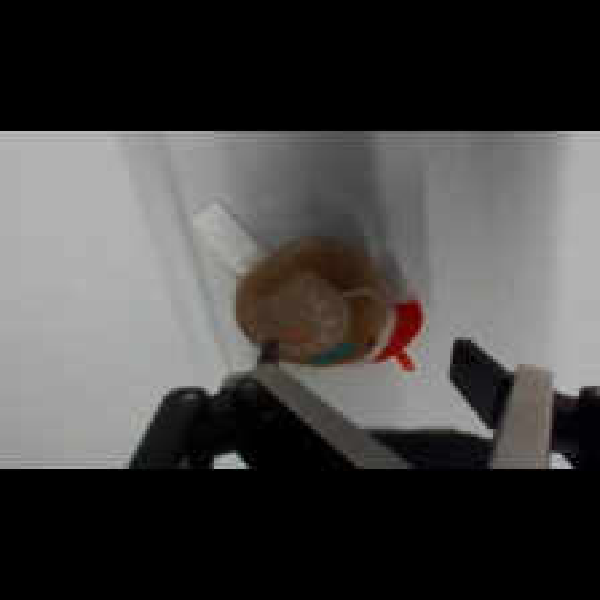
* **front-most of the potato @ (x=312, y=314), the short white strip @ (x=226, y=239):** potato
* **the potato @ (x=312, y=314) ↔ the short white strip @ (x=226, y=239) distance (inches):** 4
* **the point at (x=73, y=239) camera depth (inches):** 11
